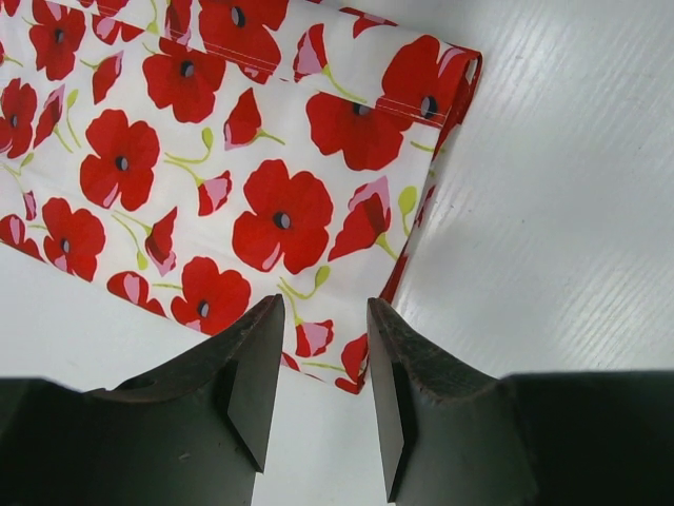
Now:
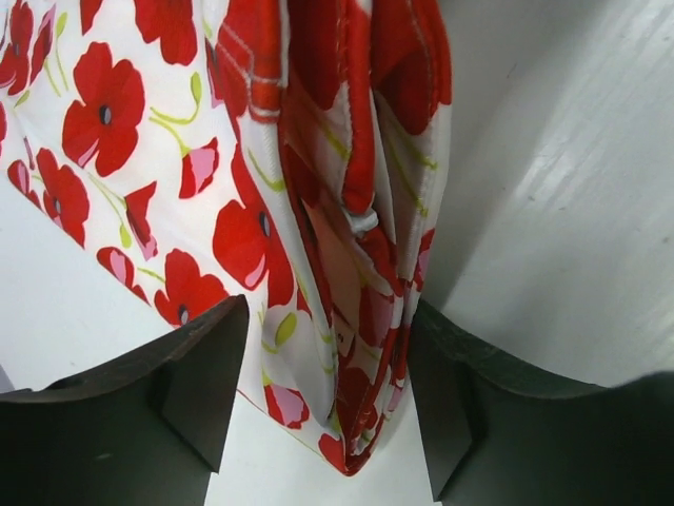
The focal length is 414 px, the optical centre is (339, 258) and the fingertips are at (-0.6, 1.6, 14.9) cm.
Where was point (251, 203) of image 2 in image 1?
[263, 210]
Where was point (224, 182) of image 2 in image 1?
[238, 200]
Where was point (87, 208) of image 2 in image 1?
[103, 242]
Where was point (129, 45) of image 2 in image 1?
[143, 111]
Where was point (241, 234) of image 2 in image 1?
[257, 233]
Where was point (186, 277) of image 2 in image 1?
[205, 278]
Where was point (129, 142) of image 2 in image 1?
[146, 181]
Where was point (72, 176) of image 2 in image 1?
[88, 217]
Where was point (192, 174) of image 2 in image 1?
[208, 197]
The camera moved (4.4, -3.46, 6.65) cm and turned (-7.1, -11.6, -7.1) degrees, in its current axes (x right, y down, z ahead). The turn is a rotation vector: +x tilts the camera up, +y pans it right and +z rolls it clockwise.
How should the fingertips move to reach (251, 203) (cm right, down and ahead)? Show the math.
In image 1: (263, 210)
Lens distortion: small
Without the rotation = (263, 210) rotated by (7.1, 11.6, 7.1) degrees = (357, 154)
Shift in x = 357 - 251 = 106 px
Pixels from centre = 357 - 339 = 18 px
Depth = (focal length * move right - pixels from centre * move ahead) / shift = (414 * 4.4 - 18 * 6.65) / 106 = (1821.6 - 119.7) / 106 = 1701.9 / 106 = 16.1 cm
Right of the camera = (x - centre x) * depth / focal length = (251 - 339) * 16.1 / 414 = -3.4 cm
Down from the camera = (y - centre y) * depth / focal length = (203 - 258) * 16.1 / 414 = -2.1 cm
Offset = (right, down, depth) - fingertips = (-3.4, -2.1, 16.1) - (-0.6, 1.6, 14.9) = (-2.8, -3.7, 1.2) cm
Is that point where the fingertips would close? no
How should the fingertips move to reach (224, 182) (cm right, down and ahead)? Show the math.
In image 1: (238, 200)
Lens distortion: small
Without the rotation = (238, 200) rotated by (7.1, 11.6, 7.1) degrees = (333, 142)
Shift in x = 333 - 224 = 109 px
Pixels from centre = 333 - 339 = -6 px
Depth = (focal length * move right - pixels from centre * move ahead) / shift = (414 * 4.4 - (-6) * 6.65) / 109 = (1821.6 - (-39.9)) / 109 = 1861.5 / 109 = 17.1 cm
Right of the camera = (x - centre x) * depth / focal length = (224 - 339) * 17.1 / 414 = -4.8 cm
Down from the camera = (y - centre y) * depth / focal length = (182 - 258) * 17.1 / 414 = -3.1 cm
Offset = (right, down, depth) - fingertips = (-4.8, -3.1, 17.1) - (-0.6, 1.6, 14.9) = (-4.2, -4.7, 2.2) cm
Is that point where the fingertips would close? no
